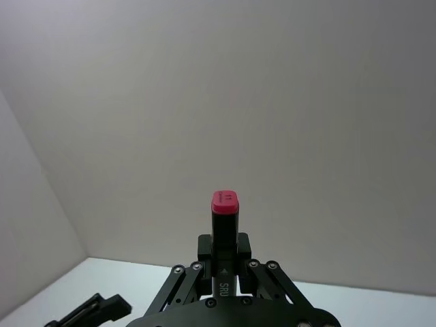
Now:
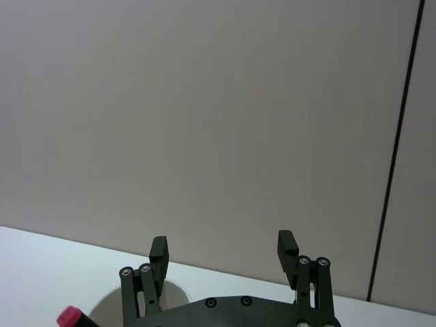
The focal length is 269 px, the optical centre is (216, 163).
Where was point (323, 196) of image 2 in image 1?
[417, 196]
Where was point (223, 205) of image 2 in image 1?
[313, 220]
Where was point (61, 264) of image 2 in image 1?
hidden
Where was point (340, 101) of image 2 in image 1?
[408, 99]
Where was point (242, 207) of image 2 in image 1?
[332, 219]
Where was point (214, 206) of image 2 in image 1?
[304, 223]
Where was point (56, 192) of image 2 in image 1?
[166, 231]
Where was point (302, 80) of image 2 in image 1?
[361, 90]
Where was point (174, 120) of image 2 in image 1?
[249, 153]
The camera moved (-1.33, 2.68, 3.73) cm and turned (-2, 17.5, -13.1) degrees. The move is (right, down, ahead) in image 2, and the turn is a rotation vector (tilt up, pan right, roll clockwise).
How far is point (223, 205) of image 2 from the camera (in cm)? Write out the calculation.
Match in image 1: (313, 220)
Lens distortion: small
With the camera's turn undone = (313, 220) rotated by (2, -17.5, 13.1) degrees = (214, 218)
Shift in y = 218 - 205 = 13 px
Pixels from centre = 218 - 163 = 55 px
Depth = (focal length * move down - pixels from centre * move ahead) / shift = (269 * 2.68 - 55 * 3.73) / 13 = (720.92 - 205.15) / 13 = 515.77 / 13 = 39.7 cm
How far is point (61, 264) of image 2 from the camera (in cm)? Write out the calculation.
Match in image 1: hidden, so can't triangulate
Depth ≈ 45.7 cm
